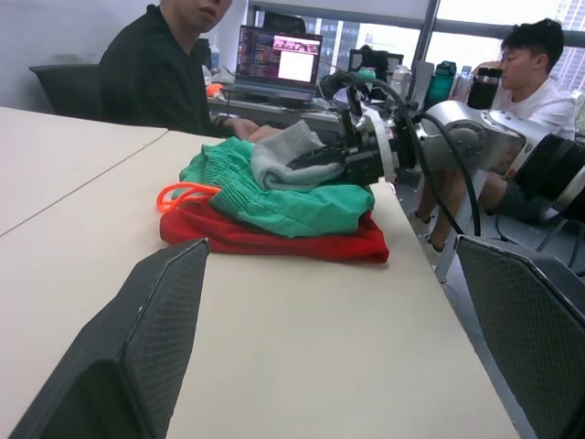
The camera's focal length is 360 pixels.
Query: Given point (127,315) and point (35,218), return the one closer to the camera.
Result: Point (127,315)
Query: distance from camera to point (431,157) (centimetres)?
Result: ~36.4 cm
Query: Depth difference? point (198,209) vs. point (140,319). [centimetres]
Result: ~29.9 cm
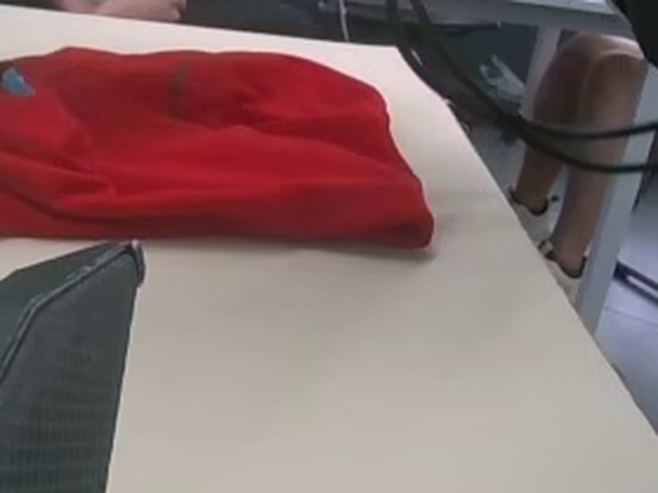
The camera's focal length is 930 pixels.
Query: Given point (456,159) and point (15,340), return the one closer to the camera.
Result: Point (15,340)
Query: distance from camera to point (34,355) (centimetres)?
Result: ~7.3 cm
